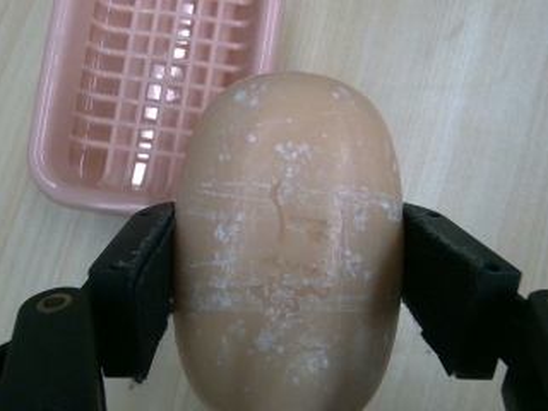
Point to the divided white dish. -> No divided white dish visible
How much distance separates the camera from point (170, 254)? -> 8.5 centimeters
